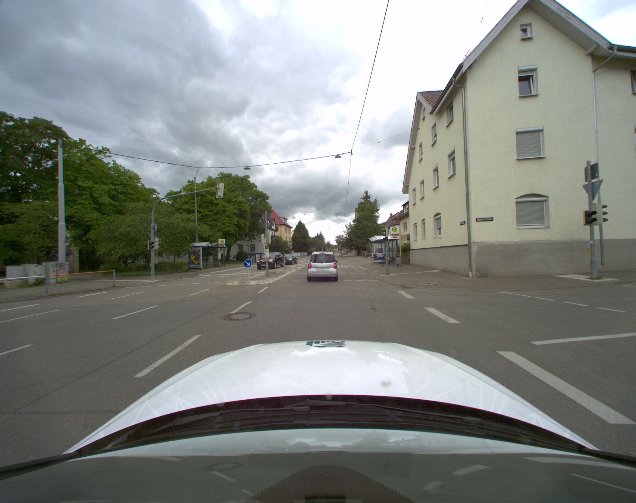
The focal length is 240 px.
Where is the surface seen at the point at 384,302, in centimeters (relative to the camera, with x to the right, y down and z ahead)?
(192, 158, 729)

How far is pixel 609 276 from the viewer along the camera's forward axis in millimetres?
9540

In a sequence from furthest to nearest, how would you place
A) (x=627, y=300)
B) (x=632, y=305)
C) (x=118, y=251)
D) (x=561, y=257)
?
(x=118, y=251)
(x=561, y=257)
(x=627, y=300)
(x=632, y=305)

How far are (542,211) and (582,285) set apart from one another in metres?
4.05

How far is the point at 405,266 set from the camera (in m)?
19.2

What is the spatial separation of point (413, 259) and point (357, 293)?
1402cm

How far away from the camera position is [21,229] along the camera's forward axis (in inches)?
810

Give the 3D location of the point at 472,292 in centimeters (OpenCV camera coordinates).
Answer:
(542, 152, 860)

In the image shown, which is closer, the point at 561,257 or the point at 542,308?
the point at 542,308

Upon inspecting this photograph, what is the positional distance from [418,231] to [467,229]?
8.08 m

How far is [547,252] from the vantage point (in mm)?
10836

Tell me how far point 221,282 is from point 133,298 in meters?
4.61

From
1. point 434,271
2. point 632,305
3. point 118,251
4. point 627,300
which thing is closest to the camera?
point 632,305

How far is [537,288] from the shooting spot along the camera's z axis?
8481mm

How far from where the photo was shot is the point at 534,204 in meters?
11.1

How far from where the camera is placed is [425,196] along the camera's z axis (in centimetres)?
1765

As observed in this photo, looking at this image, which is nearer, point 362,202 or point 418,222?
point 418,222

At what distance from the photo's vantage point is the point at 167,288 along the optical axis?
12.0 metres

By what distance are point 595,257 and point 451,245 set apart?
5.68 meters

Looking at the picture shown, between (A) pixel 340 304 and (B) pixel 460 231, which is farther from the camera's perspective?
(B) pixel 460 231

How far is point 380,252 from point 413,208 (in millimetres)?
6198

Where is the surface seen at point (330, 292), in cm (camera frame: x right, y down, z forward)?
(32, 162, 923)

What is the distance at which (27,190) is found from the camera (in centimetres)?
2528
